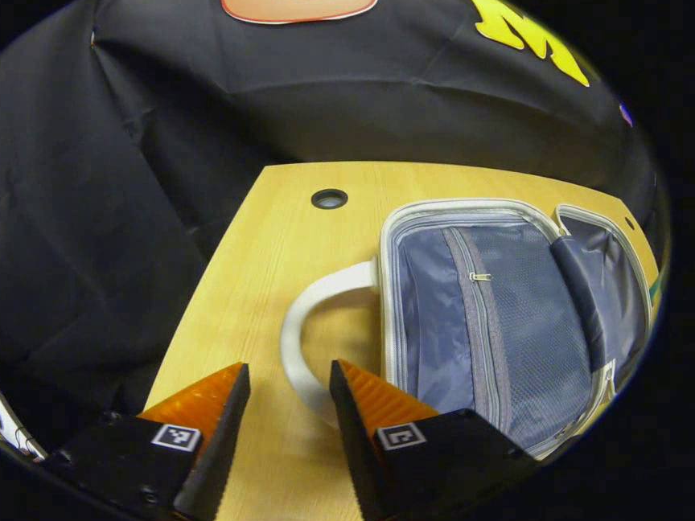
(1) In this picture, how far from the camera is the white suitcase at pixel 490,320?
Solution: around 18 cm
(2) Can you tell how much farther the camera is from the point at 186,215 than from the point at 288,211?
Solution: around 17 cm
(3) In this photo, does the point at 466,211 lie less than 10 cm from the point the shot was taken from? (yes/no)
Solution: no
